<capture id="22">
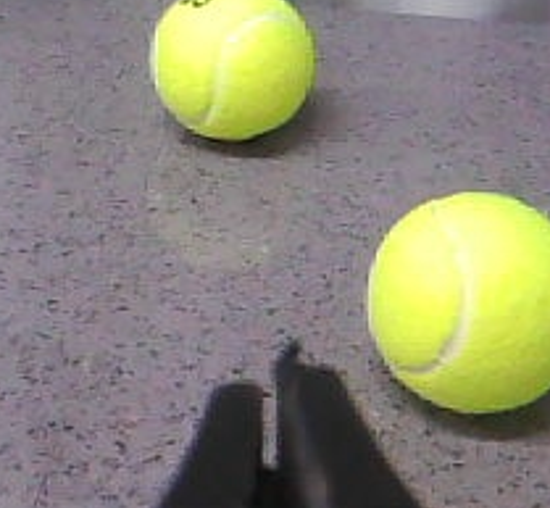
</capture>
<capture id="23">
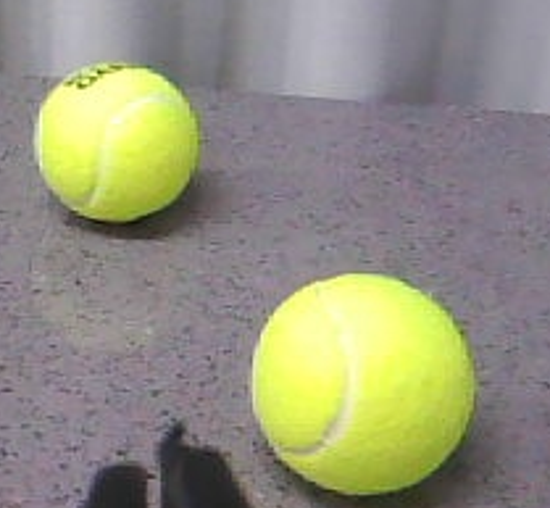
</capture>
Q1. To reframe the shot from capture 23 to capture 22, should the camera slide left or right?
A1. left

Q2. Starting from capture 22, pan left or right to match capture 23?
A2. right

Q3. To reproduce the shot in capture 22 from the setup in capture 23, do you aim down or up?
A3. down

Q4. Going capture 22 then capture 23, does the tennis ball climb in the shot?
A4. no

